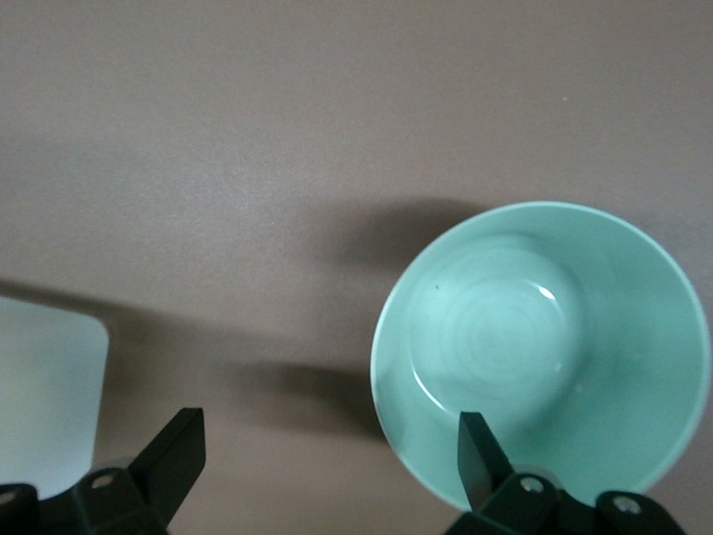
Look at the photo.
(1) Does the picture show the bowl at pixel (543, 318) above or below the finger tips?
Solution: Above
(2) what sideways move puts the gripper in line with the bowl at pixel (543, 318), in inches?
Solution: Right 3.7 in
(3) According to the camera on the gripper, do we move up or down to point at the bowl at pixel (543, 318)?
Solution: Up
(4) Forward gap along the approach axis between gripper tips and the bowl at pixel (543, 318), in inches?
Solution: 1.4 in
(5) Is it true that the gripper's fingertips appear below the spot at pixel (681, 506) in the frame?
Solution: No
